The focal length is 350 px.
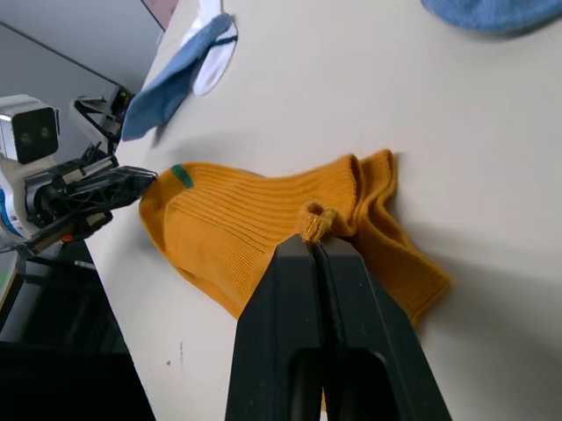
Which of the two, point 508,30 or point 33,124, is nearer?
point 508,30

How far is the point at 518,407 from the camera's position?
0.280 feet

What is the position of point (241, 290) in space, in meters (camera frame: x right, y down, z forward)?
(-0.019, 0.040, 0.168)

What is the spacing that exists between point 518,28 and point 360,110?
0.067 metres

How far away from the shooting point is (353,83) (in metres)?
0.179

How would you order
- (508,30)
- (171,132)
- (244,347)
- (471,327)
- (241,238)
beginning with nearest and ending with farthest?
1. (244,347)
2. (471,327)
3. (508,30)
4. (241,238)
5. (171,132)

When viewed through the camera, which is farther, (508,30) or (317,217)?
(508,30)

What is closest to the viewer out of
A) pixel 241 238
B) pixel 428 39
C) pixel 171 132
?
pixel 428 39

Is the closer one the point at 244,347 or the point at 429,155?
the point at 244,347

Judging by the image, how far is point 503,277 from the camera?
0.317 feet

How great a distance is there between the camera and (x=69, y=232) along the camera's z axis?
0.268 meters

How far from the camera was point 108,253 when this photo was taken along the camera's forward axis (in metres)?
0.429

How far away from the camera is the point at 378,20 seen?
0.182 metres

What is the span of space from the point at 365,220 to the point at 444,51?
0.272ft

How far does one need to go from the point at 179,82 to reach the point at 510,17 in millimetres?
356

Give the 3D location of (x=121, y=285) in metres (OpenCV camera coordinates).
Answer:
(-0.161, 0.078, 0.348)

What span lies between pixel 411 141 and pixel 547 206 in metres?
0.054

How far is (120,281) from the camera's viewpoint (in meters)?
0.356

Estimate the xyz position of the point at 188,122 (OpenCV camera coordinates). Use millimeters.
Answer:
(-99, -93, 369)

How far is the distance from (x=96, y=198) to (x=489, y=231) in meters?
0.259

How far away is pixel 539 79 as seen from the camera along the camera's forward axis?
10.9 cm

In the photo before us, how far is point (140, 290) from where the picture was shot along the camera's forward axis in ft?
0.989

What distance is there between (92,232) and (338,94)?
22.5 centimetres
